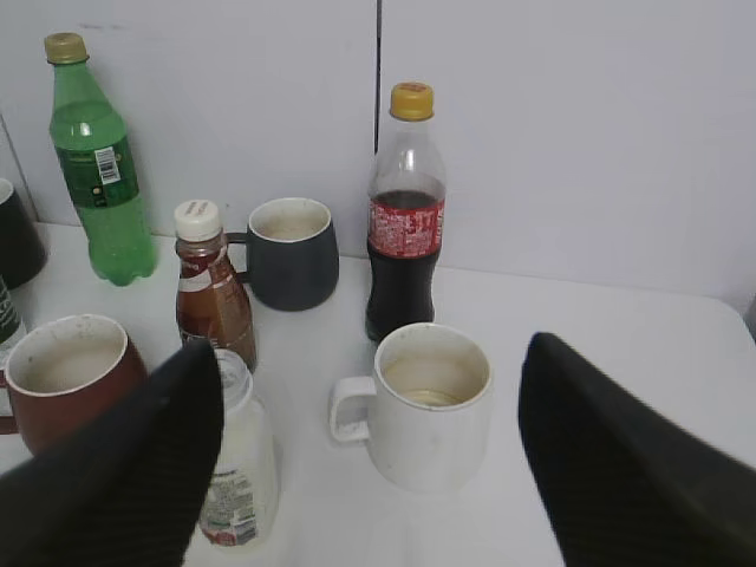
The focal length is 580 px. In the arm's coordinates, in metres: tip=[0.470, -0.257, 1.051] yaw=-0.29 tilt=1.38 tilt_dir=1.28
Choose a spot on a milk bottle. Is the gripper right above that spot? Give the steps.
Milk bottle: pixel (242, 474)
Going straight down, the gripper lands: below the image
Offset right in the image ≈ -0.072 m
Offset up in the image ≈ 0.111 m
Image right, in the arm's axes = (cos(yaw), sin(yaw)) = (cos(-0.29), sin(-0.29)) = (0.958, -0.286)
Image up, in the arm's axes = (-sin(yaw), cos(yaw)) = (0.286, 0.958)
Move = offset right * image right + offset up * image up = -0.072 * (0.958, -0.286) + 0.111 * (0.286, 0.958) = (-0.037, 0.127) m
New position = tip + move = (0.470, -0.257) + (-0.037, 0.127) = (0.433, -0.130) m
Distance to move = sqrt((-0.037)^2 + 0.127^2) = 0.132 m
Lined up (within 0.02 m)? 0.132 >= 0.02, so no
